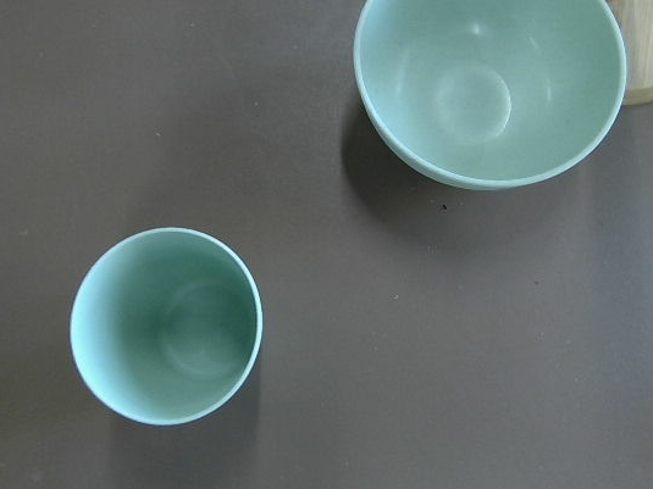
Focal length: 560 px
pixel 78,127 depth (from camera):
32.5cm
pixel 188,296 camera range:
30.6cm
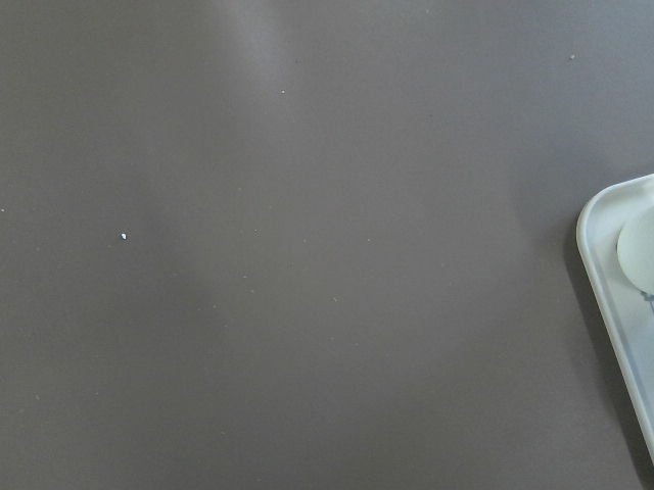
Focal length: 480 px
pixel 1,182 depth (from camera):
29.8cm
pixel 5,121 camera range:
30.3cm
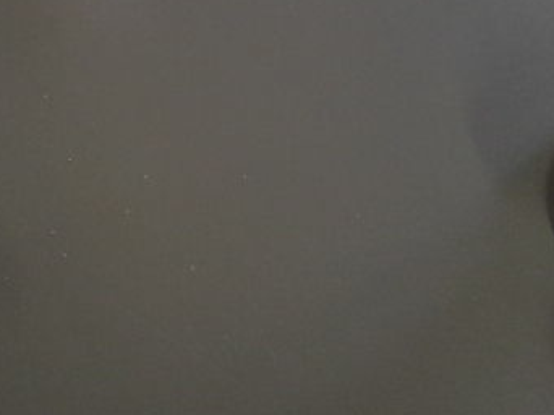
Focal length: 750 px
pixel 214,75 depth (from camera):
31.6cm
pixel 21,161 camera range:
30.0cm
